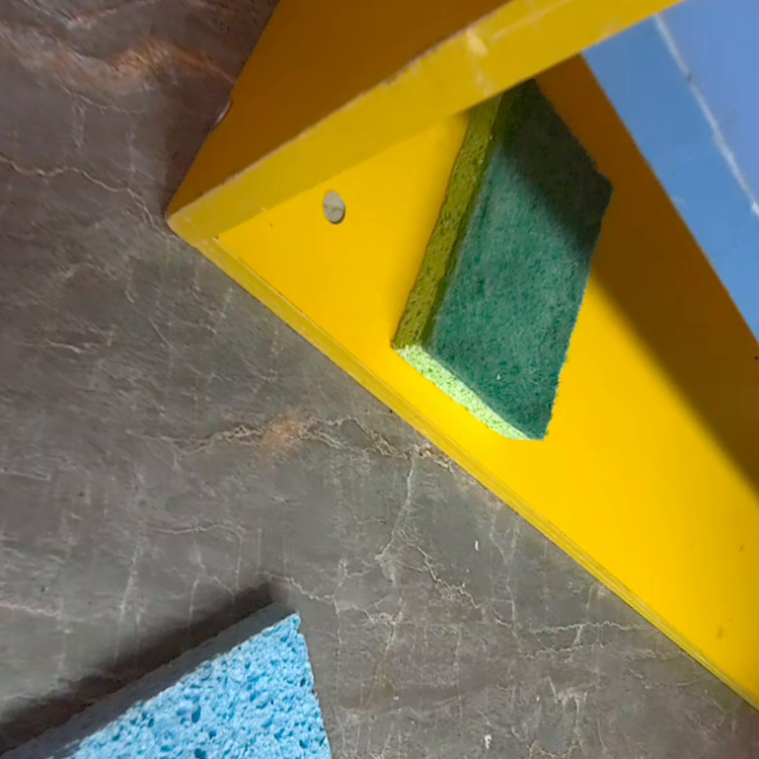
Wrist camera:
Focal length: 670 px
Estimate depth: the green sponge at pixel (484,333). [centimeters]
24 cm.

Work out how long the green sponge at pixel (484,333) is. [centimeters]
12 cm.

